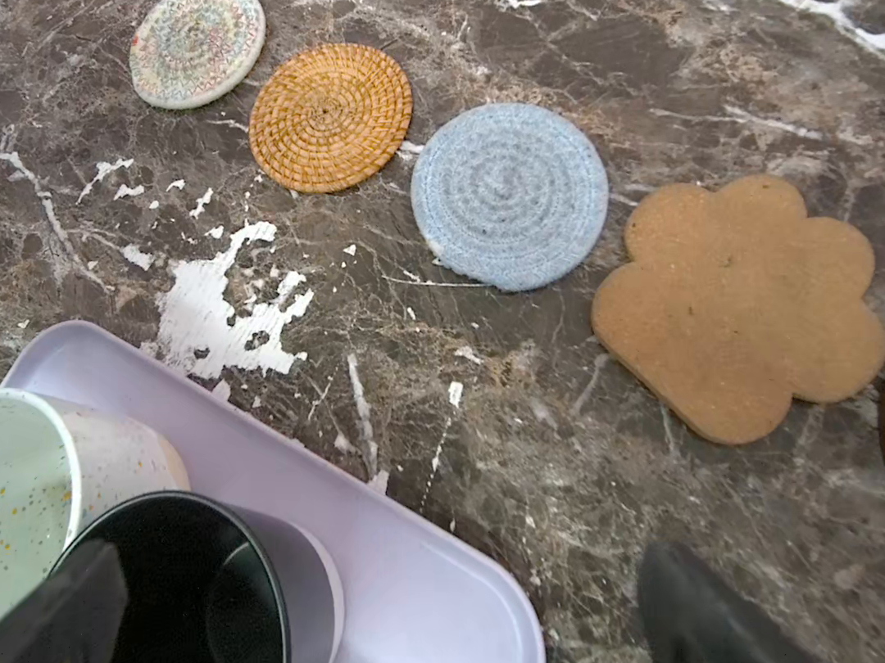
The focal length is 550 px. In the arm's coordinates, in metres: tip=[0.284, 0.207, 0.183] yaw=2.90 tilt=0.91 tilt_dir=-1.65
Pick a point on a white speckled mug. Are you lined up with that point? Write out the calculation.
White speckled mug: at (16, 466)
Where the gripper would land if lowered straight down: (447, 543)
Offset right in the picture ≈ -0.185 m
Offset up in the picture ≈ 0.031 m
Picture right, in the arm's axes = (cos(yaw), sin(yaw)) = (cos(2.90), sin(2.90)) = (-0.971, 0.239)
Picture up, in the arm's axes = (-sin(yaw), cos(yaw)) = (-0.239, -0.971)
Move = offset right × picture right + offset up × picture up = -0.185 × (-0.971, 0.239) + 0.031 × (-0.239, -0.971) = (0.172, -0.074) m
New position = tip + move = (0.284, 0.207) + (0.172, -0.074) = (0.456, 0.133) m
Distance to move = √(0.172² + (-0.074)²) = 0.187 m
Lined up (within 0.02 m)? 0.187 ≥ 0.02, so no
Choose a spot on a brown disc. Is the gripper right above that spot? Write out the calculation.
Brown disc: at (333, 105)
Where the gripper would land if lowered straight down: (447, 543)
Offset right in the picture ≈ -0.058 m
Offset up in the picture ≈ 0.235 m
Picture right, in the arm's axes = (cos(yaw), sin(yaw)) = (cos(2.90), sin(2.90)) = (-0.971, 0.239)
Picture up, in the arm's axes = (-sin(yaw), cos(yaw)) = (-0.239, -0.971)
Move = offset right × picture right + offset up × picture up = -0.058 × (-0.971, 0.239) + 0.235 × (-0.239, -0.971) = (0.000, -0.242) m
New position = tip + move = (0.284, 0.207) + (0.000, -0.242) = (0.284, -0.035) m
Distance to move = √(0.000² + (-0.242)²) = 0.242 m
Lined up (within 0.02 m)? 0.242 ≥ 0.02, so no
